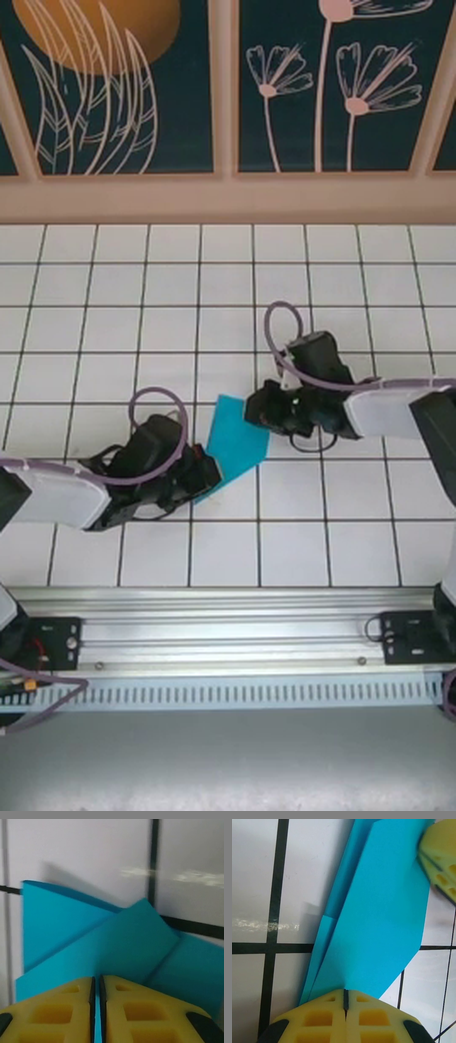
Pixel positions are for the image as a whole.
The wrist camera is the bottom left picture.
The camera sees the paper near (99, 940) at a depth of 0.090 meters.
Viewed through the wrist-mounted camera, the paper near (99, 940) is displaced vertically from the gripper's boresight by 0.019 meters up.
